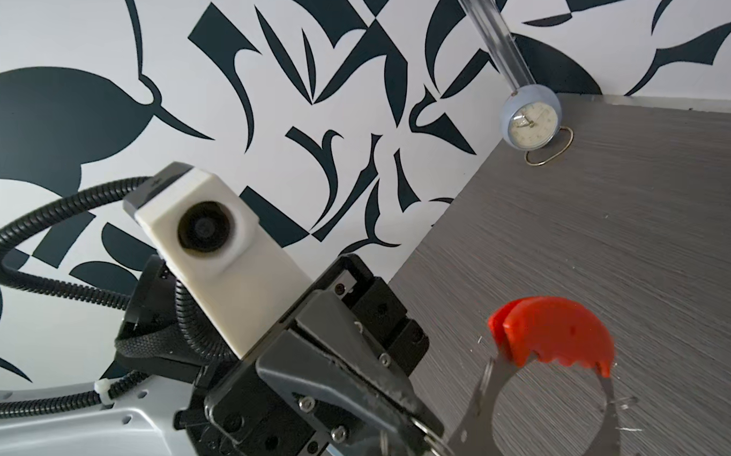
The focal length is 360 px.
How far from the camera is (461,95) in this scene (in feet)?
2.274

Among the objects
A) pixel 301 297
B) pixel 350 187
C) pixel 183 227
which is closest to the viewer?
pixel 183 227

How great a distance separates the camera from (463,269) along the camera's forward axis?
559mm

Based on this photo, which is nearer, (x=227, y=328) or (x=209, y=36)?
(x=227, y=328)

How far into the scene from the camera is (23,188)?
0.525 metres

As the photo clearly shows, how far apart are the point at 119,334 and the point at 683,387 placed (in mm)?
431

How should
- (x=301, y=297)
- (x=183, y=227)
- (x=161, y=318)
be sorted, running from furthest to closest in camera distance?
(x=161, y=318)
(x=301, y=297)
(x=183, y=227)

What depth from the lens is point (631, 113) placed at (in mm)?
488

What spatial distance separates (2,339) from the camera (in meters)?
0.572

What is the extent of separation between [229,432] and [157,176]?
10.3 centimetres

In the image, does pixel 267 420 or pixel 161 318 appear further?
pixel 161 318

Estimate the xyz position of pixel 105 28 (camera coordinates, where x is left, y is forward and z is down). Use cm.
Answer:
(33.0, 50.5, -23.8)

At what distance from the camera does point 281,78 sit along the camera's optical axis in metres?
0.590

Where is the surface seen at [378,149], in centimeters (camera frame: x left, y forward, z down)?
(-2.4, 67.6, -13.3)

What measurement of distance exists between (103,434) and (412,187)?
58.0 centimetres

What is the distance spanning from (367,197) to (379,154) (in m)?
0.078

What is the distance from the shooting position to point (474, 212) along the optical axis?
61.6 centimetres

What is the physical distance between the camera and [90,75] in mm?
513

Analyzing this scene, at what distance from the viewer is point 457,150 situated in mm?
727

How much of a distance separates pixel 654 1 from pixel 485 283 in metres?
0.374

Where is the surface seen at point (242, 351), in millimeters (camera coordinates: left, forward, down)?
(56, 165, 53)

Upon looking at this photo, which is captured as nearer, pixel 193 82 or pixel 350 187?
pixel 193 82

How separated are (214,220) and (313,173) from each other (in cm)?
51.1
